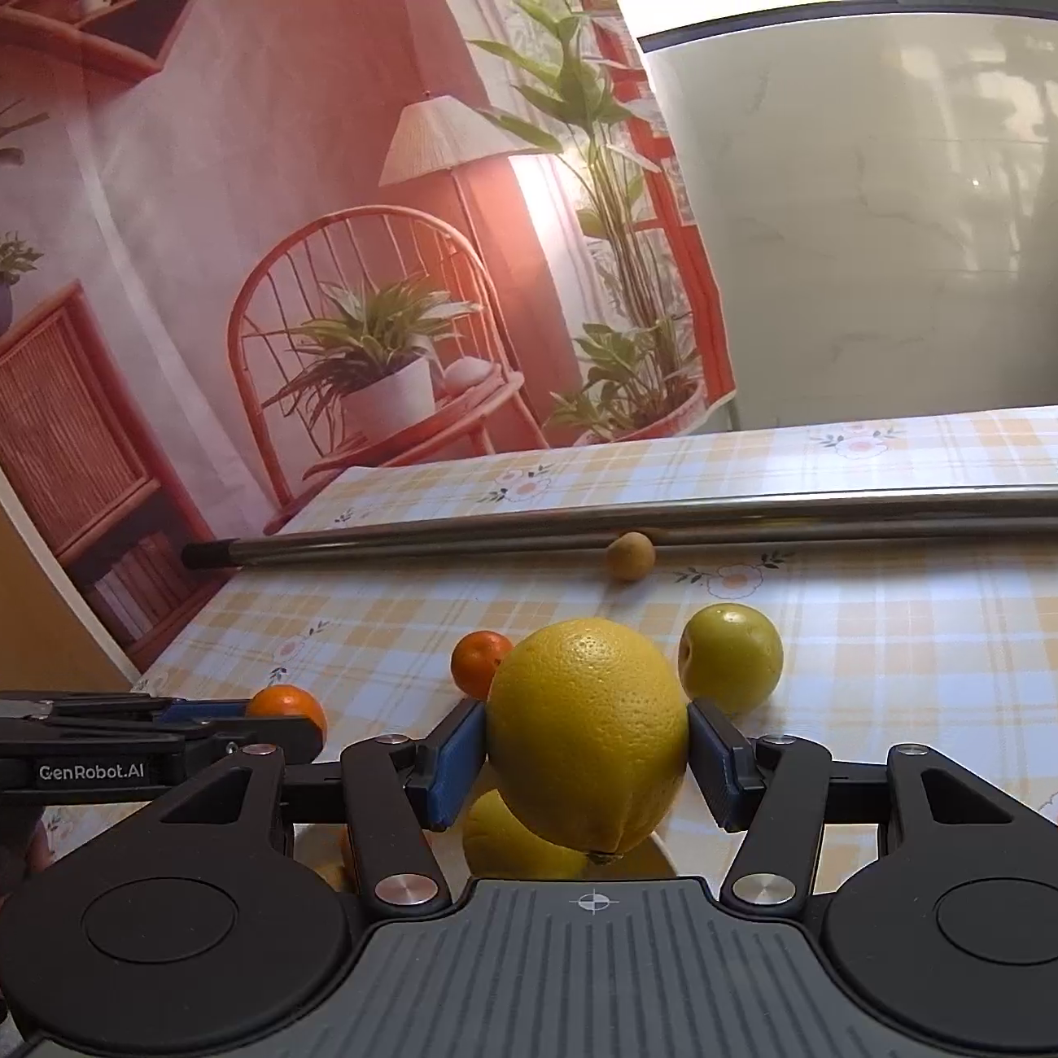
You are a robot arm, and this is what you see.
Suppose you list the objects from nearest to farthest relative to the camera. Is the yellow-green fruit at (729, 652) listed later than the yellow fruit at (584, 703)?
Yes

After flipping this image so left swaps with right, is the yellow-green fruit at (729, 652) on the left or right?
Left

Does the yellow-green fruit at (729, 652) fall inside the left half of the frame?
No

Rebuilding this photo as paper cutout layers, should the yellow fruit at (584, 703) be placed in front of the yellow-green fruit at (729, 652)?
Yes

